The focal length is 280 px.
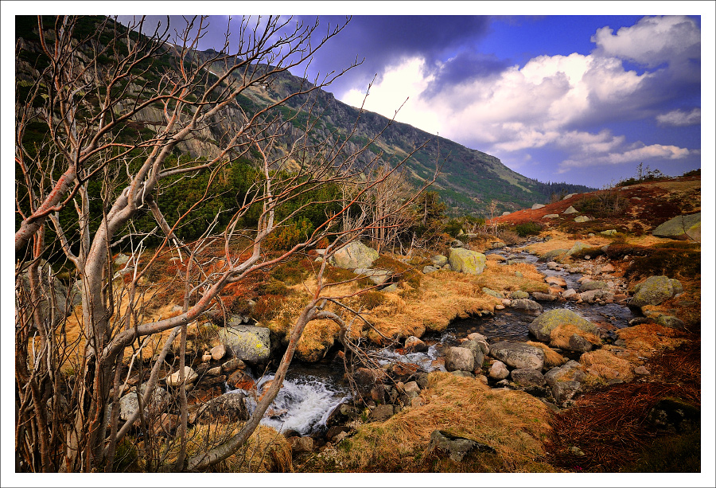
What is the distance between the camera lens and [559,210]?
84.2 feet

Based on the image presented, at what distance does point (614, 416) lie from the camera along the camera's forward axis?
136 inches

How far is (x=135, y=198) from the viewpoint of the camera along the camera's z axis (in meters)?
1.71

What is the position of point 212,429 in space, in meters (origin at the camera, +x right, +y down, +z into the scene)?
(-2.00, 2.55, 3.87)

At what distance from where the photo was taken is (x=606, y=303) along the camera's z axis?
27.2 ft

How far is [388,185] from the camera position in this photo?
429 inches

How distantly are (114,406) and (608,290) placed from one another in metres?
11.8

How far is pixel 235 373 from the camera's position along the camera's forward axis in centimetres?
524

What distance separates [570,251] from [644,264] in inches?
197

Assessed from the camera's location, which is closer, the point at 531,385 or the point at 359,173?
the point at 359,173

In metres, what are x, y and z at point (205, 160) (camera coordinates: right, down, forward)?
(-1.36, -0.74, 2.51)

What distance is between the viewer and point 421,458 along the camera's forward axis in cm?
315

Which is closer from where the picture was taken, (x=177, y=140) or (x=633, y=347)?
(x=177, y=140)

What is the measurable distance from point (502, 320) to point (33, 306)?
867 cm

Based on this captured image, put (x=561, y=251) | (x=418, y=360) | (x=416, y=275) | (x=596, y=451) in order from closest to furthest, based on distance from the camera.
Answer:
(x=596, y=451)
(x=418, y=360)
(x=416, y=275)
(x=561, y=251)

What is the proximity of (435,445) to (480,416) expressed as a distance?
103 cm

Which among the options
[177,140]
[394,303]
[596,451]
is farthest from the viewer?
[394,303]

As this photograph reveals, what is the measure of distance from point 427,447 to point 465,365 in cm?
243

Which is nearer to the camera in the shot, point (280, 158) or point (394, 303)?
point (280, 158)

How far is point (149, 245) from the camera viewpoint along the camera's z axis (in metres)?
9.50

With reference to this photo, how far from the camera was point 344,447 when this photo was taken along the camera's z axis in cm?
358

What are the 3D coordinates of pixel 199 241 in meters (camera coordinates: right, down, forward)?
(-1.15, -0.02, 2.04)

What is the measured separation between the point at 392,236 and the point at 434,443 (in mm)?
10457
